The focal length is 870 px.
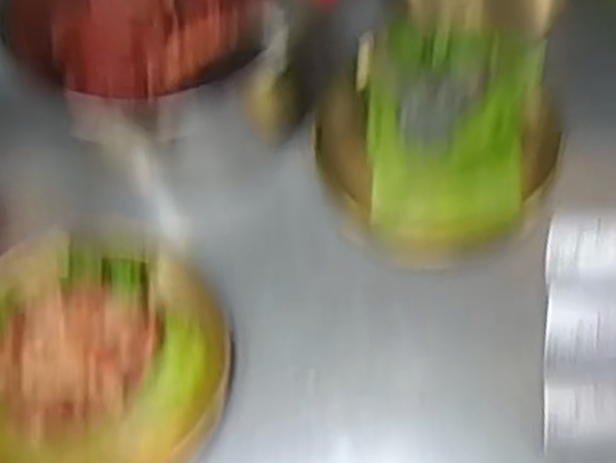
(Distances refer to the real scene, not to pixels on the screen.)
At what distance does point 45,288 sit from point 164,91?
0.138 metres

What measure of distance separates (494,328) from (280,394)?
13.6cm

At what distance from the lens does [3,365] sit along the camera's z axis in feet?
1.853

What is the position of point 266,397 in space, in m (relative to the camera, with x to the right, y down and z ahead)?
(-0.023, 0.100, 0.544)

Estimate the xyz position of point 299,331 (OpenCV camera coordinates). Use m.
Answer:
(-0.004, 0.062, 0.552)

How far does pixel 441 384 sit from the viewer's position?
52.9 cm

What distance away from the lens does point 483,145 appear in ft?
1.904

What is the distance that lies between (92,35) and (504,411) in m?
0.346

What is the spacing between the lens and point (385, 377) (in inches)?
21.13

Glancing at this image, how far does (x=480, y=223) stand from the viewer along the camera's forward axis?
559 mm

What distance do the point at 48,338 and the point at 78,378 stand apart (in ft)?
0.100

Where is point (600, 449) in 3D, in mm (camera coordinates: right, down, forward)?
(169, 126, 488)

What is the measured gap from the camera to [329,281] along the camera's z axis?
56.1cm

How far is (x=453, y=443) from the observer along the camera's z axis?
20.42 inches

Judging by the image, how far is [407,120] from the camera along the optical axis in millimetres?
586

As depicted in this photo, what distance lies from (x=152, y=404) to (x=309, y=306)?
107 mm

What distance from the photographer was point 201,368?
550 millimetres

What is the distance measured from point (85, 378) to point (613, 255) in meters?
0.314
